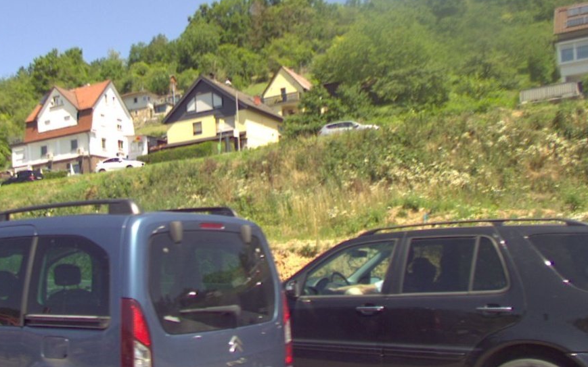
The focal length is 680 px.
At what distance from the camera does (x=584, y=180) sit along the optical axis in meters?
30.4

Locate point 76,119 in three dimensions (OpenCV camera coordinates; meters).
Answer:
(-24.66, -7.32, 74.80)

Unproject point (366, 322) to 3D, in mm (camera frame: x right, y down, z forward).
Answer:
(284, 548, 2823)

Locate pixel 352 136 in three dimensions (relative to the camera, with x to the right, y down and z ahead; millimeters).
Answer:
(2838, -2320, 36802)

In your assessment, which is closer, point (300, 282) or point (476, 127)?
point (300, 282)

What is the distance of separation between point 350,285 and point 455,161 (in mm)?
30845

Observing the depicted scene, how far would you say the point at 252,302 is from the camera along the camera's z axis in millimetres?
3023

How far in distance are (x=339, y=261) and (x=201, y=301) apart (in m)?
0.73

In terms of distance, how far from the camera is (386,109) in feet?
192

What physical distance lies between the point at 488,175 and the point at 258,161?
11.9 m

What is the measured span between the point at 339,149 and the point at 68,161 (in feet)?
157

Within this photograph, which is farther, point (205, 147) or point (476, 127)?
point (205, 147)

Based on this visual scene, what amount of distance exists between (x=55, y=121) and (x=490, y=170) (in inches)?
2259

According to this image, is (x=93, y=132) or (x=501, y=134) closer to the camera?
(x=501, y=134)

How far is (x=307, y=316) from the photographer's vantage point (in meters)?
2.78

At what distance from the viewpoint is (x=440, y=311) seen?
331 centimetres

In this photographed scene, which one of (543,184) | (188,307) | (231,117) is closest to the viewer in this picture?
(188,307)

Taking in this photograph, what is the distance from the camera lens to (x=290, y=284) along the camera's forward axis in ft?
9.49

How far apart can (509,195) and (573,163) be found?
125 inches

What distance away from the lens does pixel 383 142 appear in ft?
117

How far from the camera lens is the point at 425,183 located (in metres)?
32.2

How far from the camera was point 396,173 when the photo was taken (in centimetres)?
3299

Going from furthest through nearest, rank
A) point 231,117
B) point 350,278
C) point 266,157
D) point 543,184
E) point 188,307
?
point 231,117
point 266,157
point 543,184
point 188,307
point 350,278
